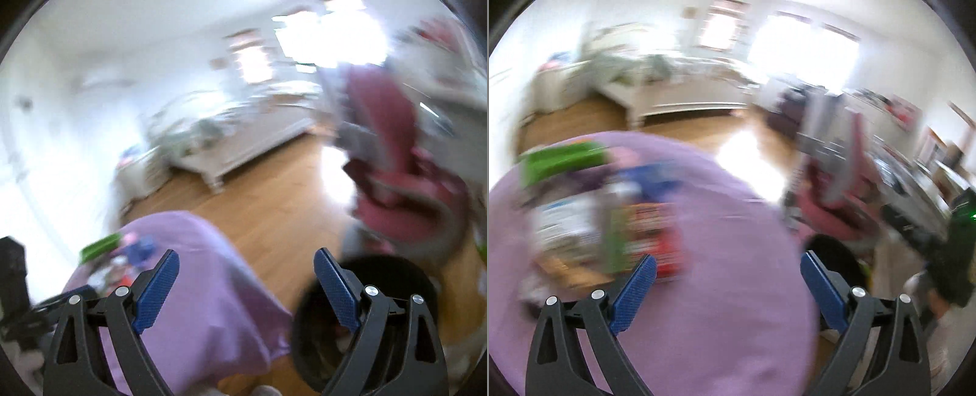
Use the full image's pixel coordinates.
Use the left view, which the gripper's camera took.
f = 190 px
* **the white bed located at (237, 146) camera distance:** 5.9 ft
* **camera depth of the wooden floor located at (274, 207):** 4.5 ft
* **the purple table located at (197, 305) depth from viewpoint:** 0.7 ft
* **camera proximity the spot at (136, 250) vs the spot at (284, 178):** the spot at (136, 250)
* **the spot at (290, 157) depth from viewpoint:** 6.6 ft
